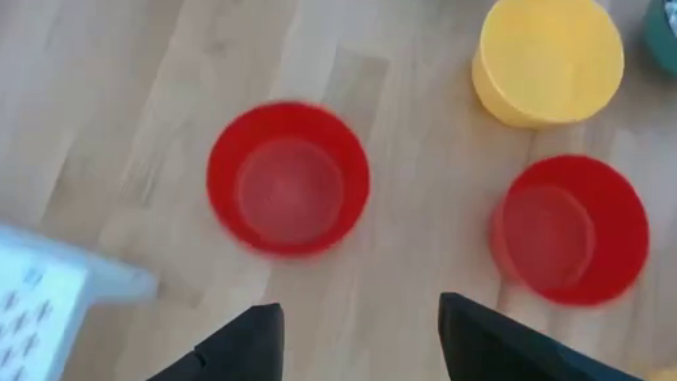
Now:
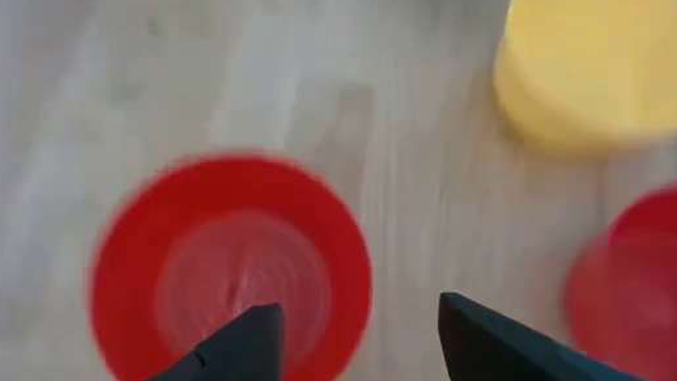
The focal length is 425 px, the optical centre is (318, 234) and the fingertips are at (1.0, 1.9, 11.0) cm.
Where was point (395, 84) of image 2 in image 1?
[403, 59]
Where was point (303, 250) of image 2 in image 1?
[329, 165]
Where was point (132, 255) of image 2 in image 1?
[226, 158]
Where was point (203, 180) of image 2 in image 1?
[270, 116]
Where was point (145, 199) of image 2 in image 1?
[235, 125]
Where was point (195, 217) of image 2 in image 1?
[263, 138]
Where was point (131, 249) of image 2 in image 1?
[225, 154]
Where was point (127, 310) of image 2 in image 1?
[221, 189]
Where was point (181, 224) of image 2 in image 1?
[255, 142]
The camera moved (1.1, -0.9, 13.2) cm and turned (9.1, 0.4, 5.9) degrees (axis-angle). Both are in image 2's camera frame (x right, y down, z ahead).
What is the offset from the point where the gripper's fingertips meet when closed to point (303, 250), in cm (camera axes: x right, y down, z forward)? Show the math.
Same point in image 1: (329, 165)
Lens distortion: small, but there's too little parallax to triangulate reliably
Depth by eye ≈ 22.5 cm
Right of the camera = (x - centre x) * depth / focal length = (303 - 318) * 22.5 / 425 = -0.8 cm
Down from the camera = (y - centre y) * depth / focal length = (250 - 234) * 22.5 / 425 = 0.8 cm
From the fingertips = (right, down, depth) - fingertips = (-0.8, 0.8, 22.5) - (1.0, 1.9, 11.0) = (-1.8, -1.1, 11.5) cm
Between the fingers? no
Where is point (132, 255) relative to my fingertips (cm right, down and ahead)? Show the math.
Same point in image 1: (226, 158)
Lens distortion: small
Corrected for the turn = (226, 158) rotated by (-9.1, -0.4, -5.9) degrees = (220, 236)
Parallax in x = 220 - 132 = 88 px
Pixels from centre = 220 - 318 = -98 px
Depth = (focal length * move right - pixels from centre * move ahead) / parallax = (425 * 1.1 - (-98) * 13.2) / 88 = (467.5 - (-1293.6)) / 88 = 1761.1 / 88 = 20.0 cm
Right of the camera = (x - centre x) * depth / focal length = (132 - 318) * 20.0 / 425 = -8.8 cm
Down from the camera = (y - centre y) * depth / focal length = (255 - 234) * 20.0 / 425 = 1.0 cm
From the fingertips = (right, down, depth) - fingertips = (-8.8, 1.0, 20.0) - (1.0, 1.9, 11.0) = (-9.8, -0.9, 9.0) cm
Between the fingers? no
